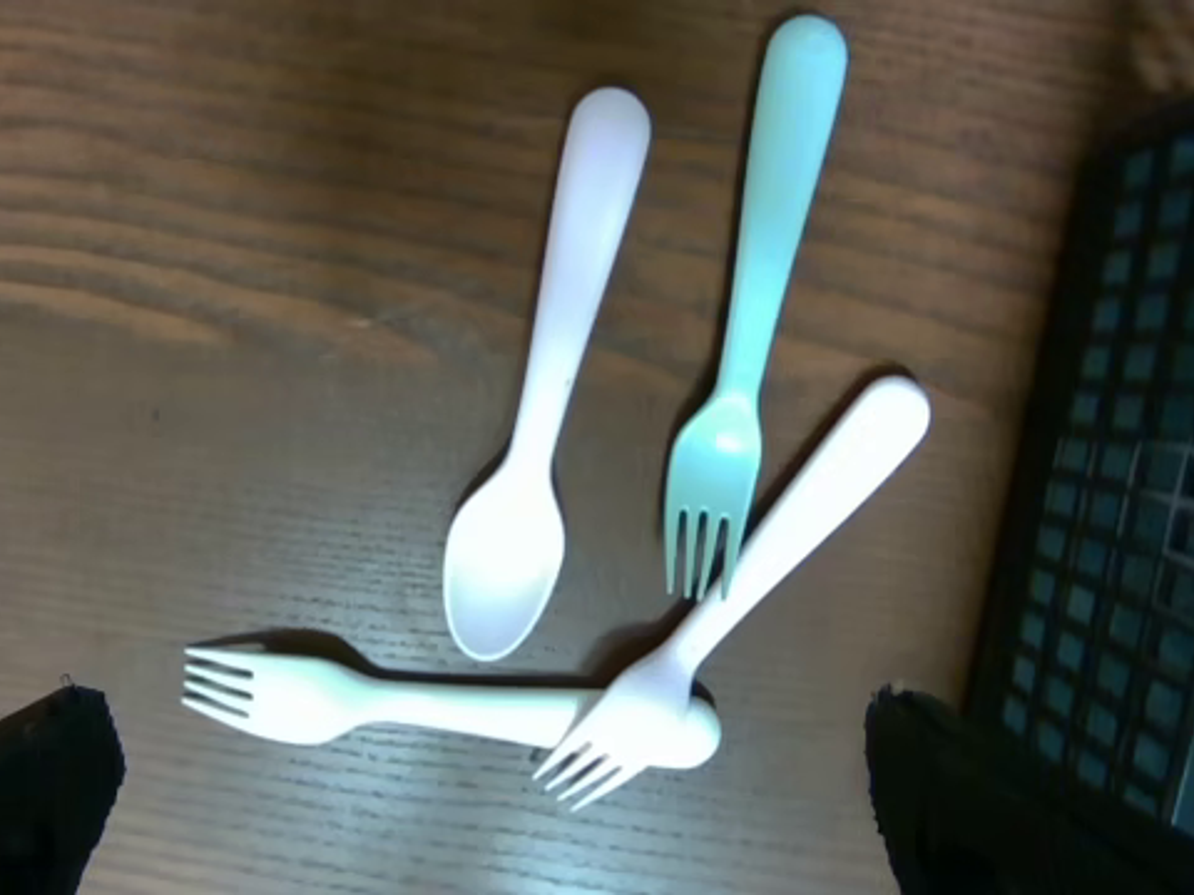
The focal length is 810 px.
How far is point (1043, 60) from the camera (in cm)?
22.1
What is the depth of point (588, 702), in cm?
23.4
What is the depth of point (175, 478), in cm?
23.3
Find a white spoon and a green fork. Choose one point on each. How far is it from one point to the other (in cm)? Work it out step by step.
White spoon: pixel (508, 530), depth ≈ 22.7 cm
Green fork: pixel (712, 471), depth ≈ 22.9 cm
Gap across the image ≈ 6.0 cm
Depth gap = 22.9 - 22.7 = 0.2 cm
Total distance = √(gap across the image² + depth gap²) = √(6.0² + 0.2²) = 6.0 cm
